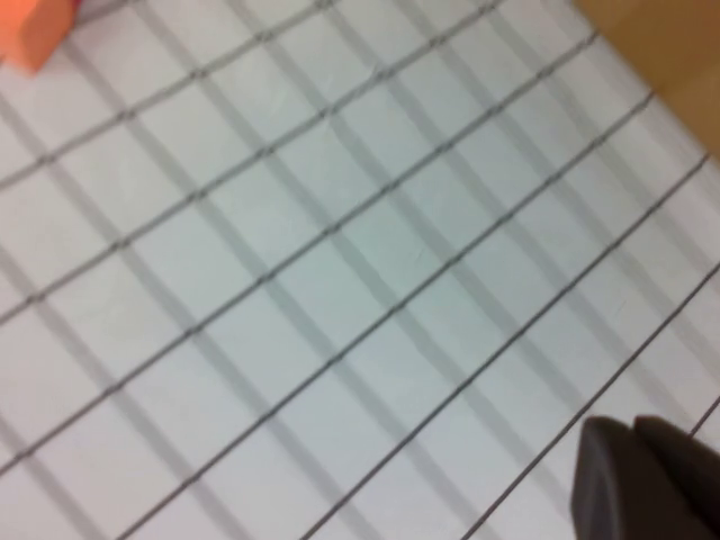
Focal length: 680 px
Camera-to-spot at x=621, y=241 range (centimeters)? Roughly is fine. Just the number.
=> 35
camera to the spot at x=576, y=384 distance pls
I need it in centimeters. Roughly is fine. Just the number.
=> 32
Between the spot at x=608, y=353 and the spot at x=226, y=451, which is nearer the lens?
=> spot at x=226, y=451
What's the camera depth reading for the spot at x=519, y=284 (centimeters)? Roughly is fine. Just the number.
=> 33
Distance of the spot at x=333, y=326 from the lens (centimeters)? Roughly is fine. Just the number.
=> 29
